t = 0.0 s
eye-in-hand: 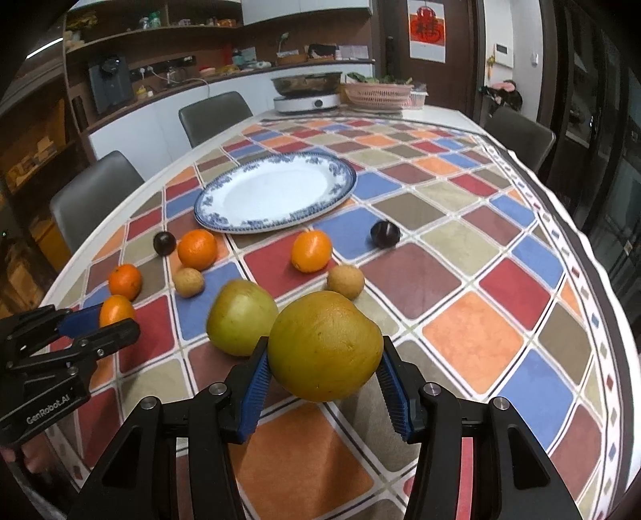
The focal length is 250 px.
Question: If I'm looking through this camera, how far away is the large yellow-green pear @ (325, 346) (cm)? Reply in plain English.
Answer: From where the picture was taken, the large yellow-green pear @ (325, 346) is about 8.7 cm away.

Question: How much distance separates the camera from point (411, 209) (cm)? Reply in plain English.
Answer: Relative to the camera, point (411, 209) sits at a depth of 26.3 cm.

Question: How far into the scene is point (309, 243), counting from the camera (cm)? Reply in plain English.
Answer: From the lens, point (309, 243) is about 19.3 cm away.

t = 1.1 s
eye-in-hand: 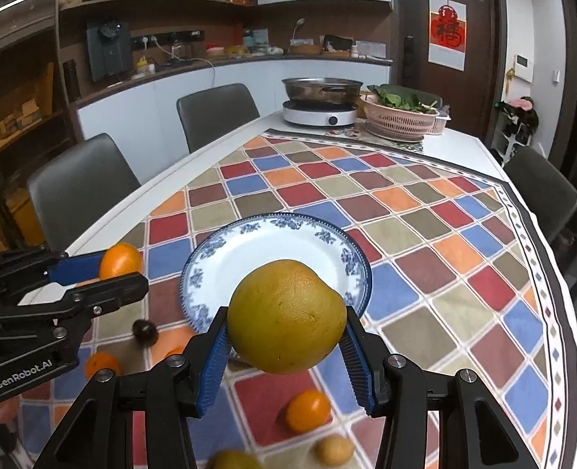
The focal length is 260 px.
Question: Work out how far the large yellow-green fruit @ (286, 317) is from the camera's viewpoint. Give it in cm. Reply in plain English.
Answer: The distance between the lens and the large yellow-green fruit @ (286, 317) is 8.6 cm.

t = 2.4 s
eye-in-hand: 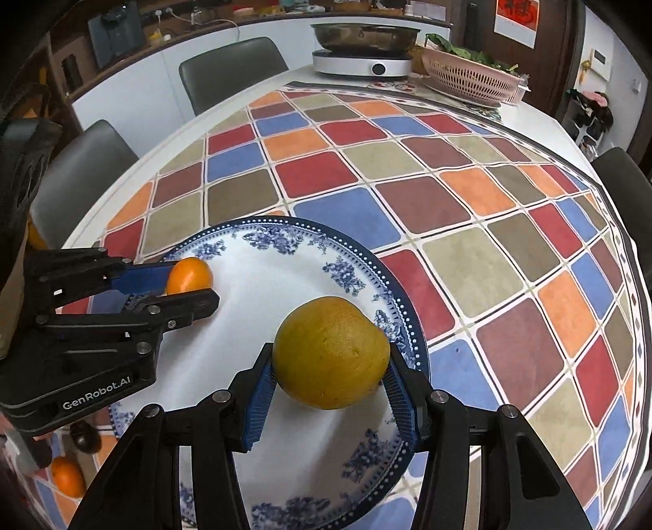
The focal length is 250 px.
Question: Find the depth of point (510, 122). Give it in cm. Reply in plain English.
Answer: In this image, the depth of point (510, 122) is roughly 34.0 cm.

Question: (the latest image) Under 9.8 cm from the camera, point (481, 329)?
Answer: no

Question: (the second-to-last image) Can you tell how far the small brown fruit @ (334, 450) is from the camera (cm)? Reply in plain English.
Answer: The small brown fruit @ (334, 450) lies at roughly 13.2 cm from the camera.

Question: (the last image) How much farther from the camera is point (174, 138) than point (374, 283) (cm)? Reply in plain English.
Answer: Point (174, 138) sits deeper in the scene than point (374, 283), by 18.2 cm.

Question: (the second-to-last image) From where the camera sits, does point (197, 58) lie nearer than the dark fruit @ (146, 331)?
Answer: no

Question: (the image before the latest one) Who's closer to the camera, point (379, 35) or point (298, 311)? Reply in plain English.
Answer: Of point (379, 35) and point (298, 311), nearest the camera position is point (298, 311).

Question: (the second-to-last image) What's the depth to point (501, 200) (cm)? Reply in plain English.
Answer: The distance between the camera and point (501, 200) comes out to 43.1 cm.

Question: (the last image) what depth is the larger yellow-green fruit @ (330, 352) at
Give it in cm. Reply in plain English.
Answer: The camera is separated from the larger yellow-green fruit @ (330, 352) by 8.7 cm.

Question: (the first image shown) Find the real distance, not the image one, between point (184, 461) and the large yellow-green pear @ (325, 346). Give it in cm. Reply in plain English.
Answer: The vector from point (184, 461) to the large yellow-green pear @ (325, 346) has a length of 13.0 cm.

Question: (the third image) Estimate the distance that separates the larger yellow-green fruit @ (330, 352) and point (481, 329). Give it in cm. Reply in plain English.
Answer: The segment joining the larger yellow-green fruit @ (330, 352) and point (481, 329) has a length of 11.5 cm.

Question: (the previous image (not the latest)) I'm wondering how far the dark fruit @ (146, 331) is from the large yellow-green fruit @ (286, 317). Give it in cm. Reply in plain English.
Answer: The direct distance between the large yellow-green fruit @ (286, 317) and the dark fruit @ (146, 331) works out to 20.1 cm.

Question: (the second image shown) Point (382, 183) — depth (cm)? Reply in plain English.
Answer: The distance between the lens and point (382, 183) is 46.5 cm.

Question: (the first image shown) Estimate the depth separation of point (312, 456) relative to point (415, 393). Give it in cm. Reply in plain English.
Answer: Relative to the camera, point (312, 456) is deeper than point (415, 393) by 4.1 cm.

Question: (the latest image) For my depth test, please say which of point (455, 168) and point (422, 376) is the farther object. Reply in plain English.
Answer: Between point (455, 168) and point (422, 376), the more distant from the lens is point (455, 168).

